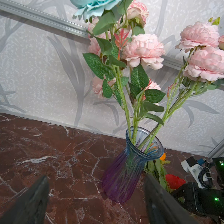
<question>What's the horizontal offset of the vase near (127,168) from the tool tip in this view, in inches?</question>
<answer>The left/right displacement of the vase near (127,168) relative to the tool tip is 3.5 in right.</answer>
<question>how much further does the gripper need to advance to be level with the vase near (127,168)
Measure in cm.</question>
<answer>Measured along the approach axis, the fingertips are short of the vase near (127,168) by 18.3 cm.</answer>
